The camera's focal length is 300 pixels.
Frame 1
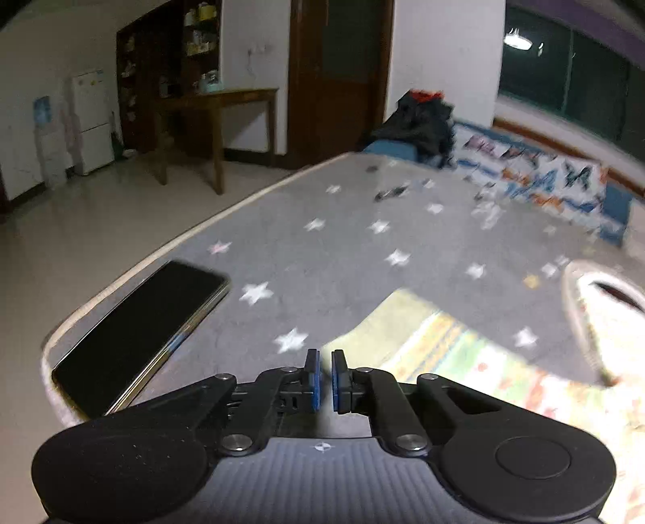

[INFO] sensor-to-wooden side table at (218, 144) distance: 192.5 cm.
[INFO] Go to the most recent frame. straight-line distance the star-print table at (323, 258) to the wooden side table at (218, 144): 205.6 cm.
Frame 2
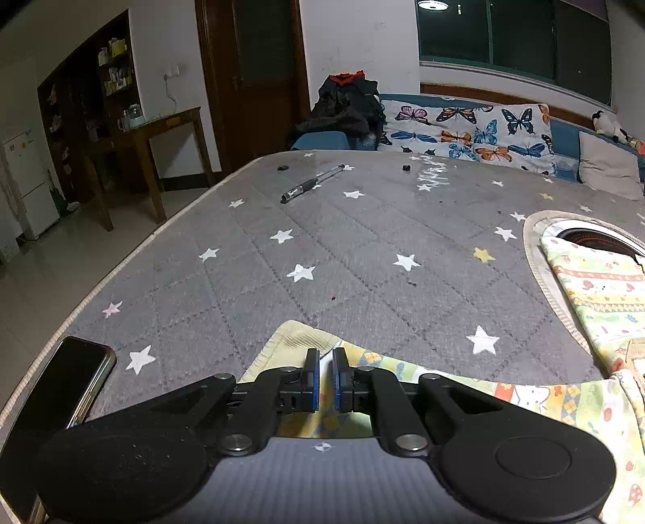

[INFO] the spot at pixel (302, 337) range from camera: 18.4 cm.
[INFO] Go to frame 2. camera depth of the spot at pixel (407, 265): 24.7 cm.
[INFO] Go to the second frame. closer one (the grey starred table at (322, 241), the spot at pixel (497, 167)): The grey starred table at (322, 241).
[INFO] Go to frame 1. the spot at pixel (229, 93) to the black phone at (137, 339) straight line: 224.2 cm.
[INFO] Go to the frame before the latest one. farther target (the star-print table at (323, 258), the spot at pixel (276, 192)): The spot at pixel (276, 192).
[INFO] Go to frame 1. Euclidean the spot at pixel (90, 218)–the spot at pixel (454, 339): 269.7 cm.
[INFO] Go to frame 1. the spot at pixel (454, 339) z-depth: 21.1 cm.
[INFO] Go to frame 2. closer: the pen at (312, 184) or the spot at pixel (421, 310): The spot at pixel (421, 310).
